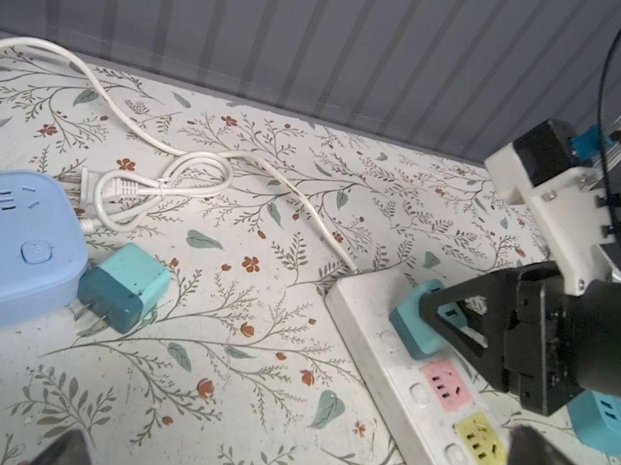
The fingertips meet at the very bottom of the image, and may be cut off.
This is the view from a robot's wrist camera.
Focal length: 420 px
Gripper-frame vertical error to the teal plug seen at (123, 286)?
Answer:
down by 7.6 centimetres
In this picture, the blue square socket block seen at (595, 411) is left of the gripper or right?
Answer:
right
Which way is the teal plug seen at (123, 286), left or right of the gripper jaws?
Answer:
left
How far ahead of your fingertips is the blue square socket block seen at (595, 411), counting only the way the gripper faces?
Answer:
19.8 centimetres
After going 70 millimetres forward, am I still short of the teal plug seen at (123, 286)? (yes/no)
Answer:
yes
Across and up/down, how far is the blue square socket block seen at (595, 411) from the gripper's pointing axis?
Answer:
right by 27.0 centimetres and down by 23.1 centimetres
